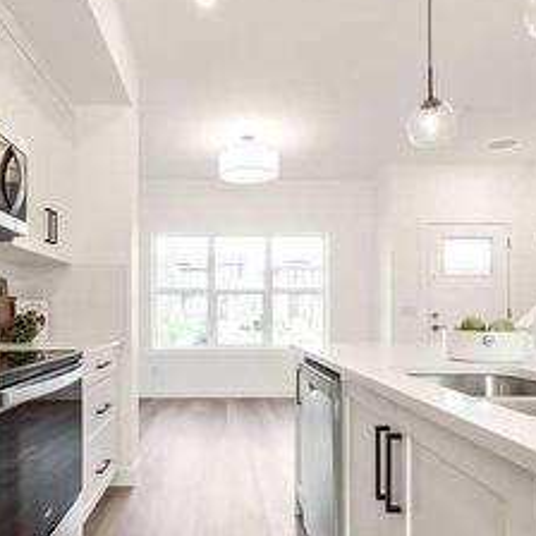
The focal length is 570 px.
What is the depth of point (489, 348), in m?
1.76
